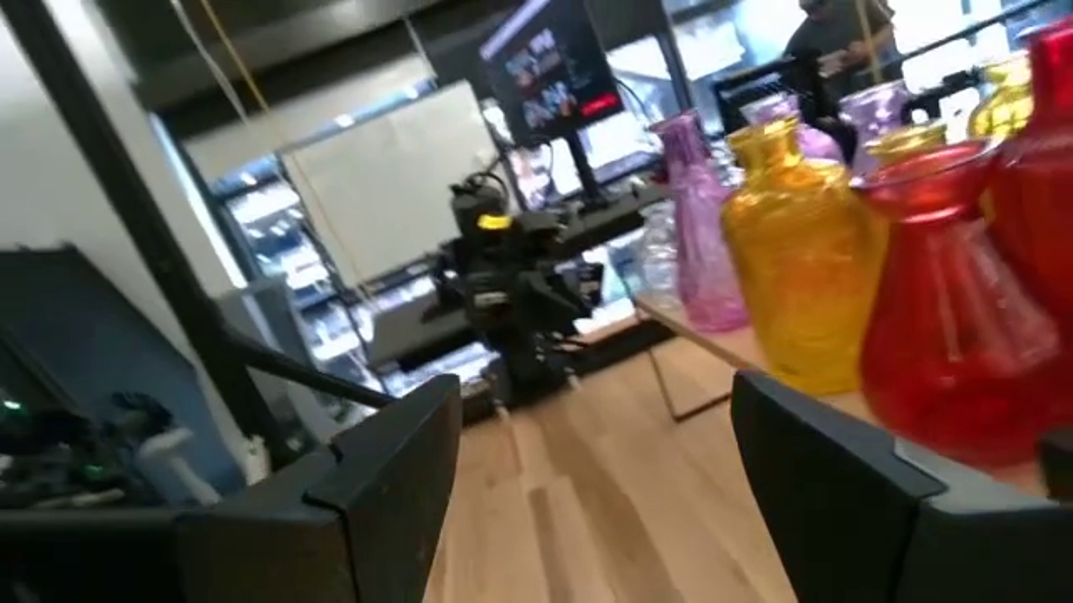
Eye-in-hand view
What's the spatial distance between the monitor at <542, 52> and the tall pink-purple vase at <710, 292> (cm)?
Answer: approximately 111.8 centimeters
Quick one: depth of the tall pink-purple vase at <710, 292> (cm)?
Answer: approximately 37.0 centimeters
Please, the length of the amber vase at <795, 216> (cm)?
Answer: approximately 12.7 centimeters
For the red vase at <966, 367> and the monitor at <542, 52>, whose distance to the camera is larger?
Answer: the monitor
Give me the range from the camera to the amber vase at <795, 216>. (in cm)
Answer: approximately 23.8 centimeters
